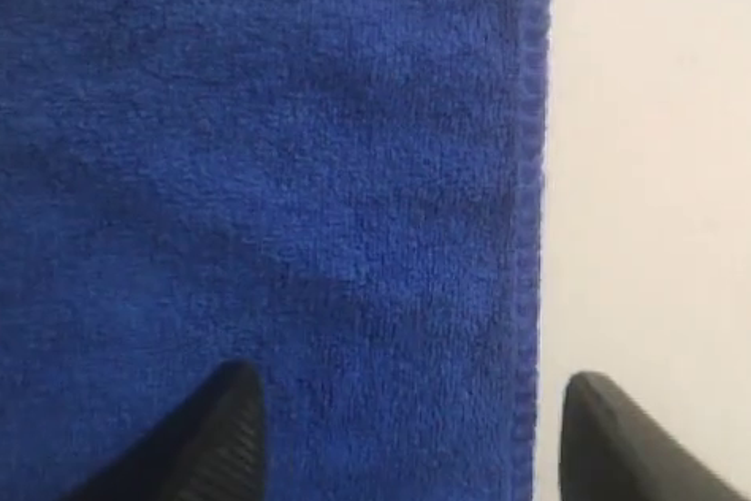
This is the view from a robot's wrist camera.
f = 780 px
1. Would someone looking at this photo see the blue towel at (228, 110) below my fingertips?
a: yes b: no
b
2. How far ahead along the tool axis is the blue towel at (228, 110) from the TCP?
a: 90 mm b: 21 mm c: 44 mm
c
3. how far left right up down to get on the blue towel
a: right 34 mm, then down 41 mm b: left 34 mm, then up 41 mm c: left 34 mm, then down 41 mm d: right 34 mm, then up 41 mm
b
